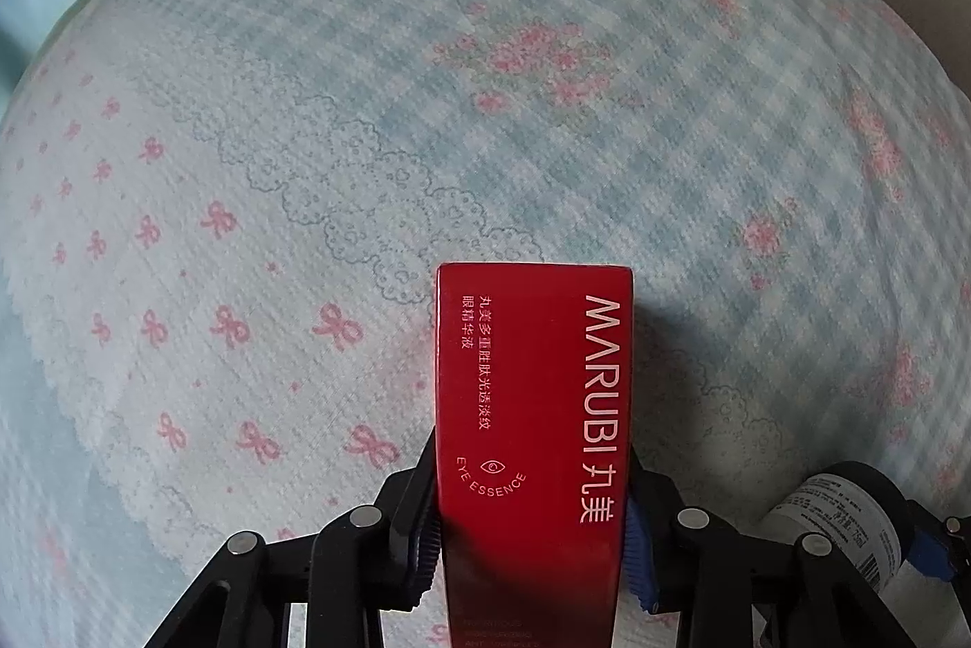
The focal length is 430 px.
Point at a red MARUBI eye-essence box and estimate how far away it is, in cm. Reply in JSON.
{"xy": [532, 342], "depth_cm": 8.3}
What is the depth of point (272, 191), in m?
0.102
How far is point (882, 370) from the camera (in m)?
0.116
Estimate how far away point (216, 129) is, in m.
0.100
